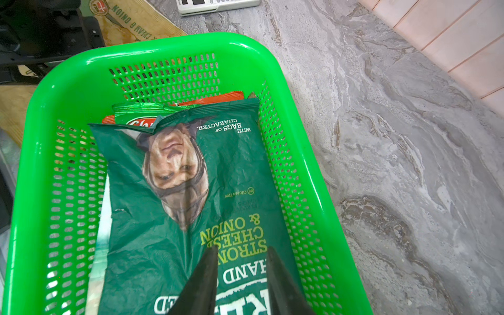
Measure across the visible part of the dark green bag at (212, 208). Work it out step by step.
Physical size ≈ 17.4 cm
Edges: (111, 213), (280, 205)
Size in pixels = √((280 − 111)² + (213 − 205)²) = 169 px
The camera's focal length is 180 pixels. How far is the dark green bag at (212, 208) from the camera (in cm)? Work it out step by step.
Distance = focal length × physical size ÷ size in pixels = 180 × 17.4 ÷ 169 = 18.5 cm
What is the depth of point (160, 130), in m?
0.203
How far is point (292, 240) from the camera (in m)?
0.203
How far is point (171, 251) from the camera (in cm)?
16.8
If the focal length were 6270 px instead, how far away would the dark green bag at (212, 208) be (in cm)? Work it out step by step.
Distance = focal length × physical size ÷ size in pixels = 6270 × 17.4 ÷ 169 = 645.6 cm
